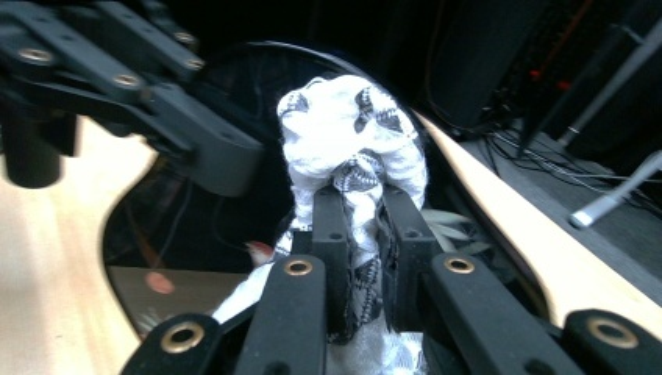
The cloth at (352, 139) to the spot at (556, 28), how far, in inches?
78.9 inches

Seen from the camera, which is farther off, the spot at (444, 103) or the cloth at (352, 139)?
the spot at (444, 103)

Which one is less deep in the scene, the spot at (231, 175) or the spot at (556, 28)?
the spot at (231, 175)

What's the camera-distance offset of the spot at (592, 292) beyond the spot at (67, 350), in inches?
5.7 inches

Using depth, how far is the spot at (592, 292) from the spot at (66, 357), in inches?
20.1 inches

